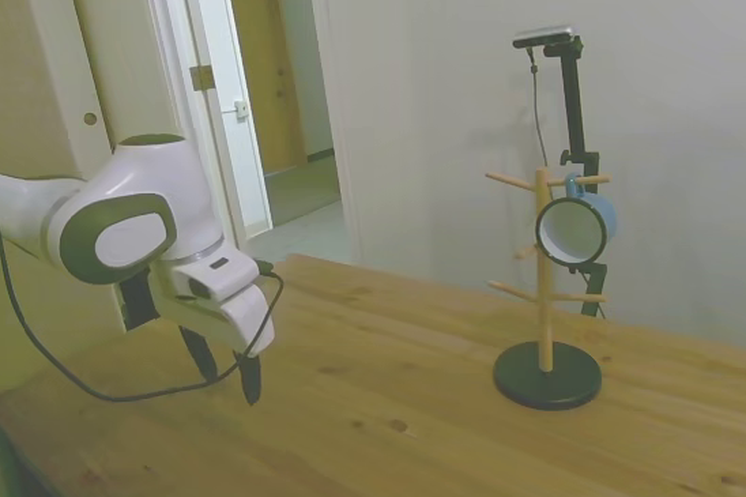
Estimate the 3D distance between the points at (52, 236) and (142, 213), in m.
0.084
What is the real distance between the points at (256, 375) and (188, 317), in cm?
11.2
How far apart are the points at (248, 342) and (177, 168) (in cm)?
20.7
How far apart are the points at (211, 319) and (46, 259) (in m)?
0.185
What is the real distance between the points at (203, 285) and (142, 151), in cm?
15.5
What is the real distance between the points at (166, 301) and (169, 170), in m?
0.214
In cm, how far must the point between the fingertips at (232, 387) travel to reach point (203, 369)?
4.7
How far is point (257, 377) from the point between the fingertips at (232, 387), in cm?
6.2
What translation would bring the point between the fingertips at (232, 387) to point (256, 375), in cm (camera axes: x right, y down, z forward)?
4.2, -3.0, -4.0
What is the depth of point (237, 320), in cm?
58.4
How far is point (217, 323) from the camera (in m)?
0.626
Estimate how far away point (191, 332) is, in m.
0.697
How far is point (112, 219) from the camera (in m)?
0.505
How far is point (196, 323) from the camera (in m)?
0.658
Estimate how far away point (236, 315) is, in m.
0.582
